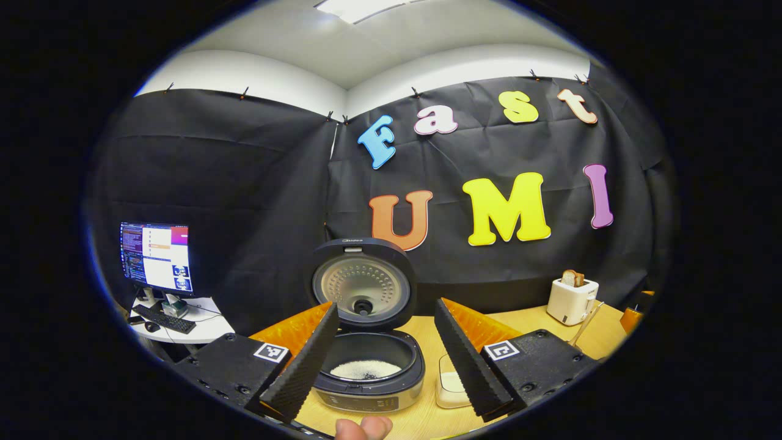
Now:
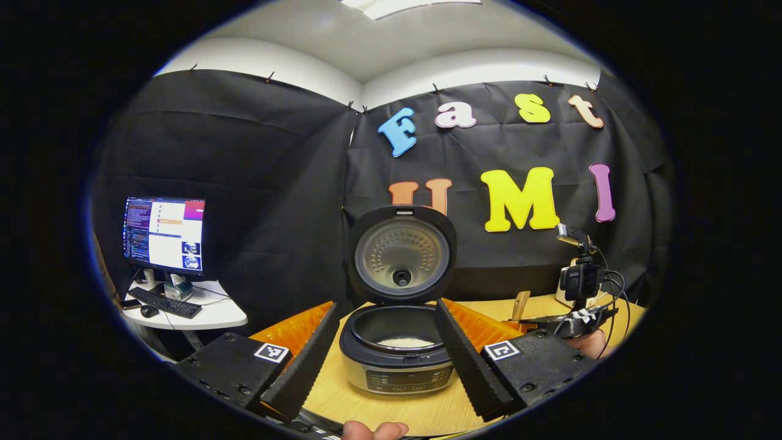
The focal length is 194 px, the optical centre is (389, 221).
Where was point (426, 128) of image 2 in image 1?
[405, 136]
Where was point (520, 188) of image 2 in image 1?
[506, 197]
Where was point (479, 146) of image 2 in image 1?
[461, 153]
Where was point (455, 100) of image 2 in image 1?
[435, 104]
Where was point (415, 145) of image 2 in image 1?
[395, 156]
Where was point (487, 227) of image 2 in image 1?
[471, 241]
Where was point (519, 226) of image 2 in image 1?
[506, 238]
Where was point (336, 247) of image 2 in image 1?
hidden
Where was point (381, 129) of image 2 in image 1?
[361, 140]
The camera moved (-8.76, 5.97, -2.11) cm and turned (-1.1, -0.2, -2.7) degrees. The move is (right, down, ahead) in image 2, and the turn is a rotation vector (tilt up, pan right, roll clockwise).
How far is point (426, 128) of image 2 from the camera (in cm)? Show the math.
In image 1: (405, 136)
Lens distortion: too large to triangulate
Depth: about 91.3 cm
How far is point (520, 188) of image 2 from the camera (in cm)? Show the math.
In image 1: (506, 197)
Lens distortion: too large to triangulate
Depth: about 64.8 cm
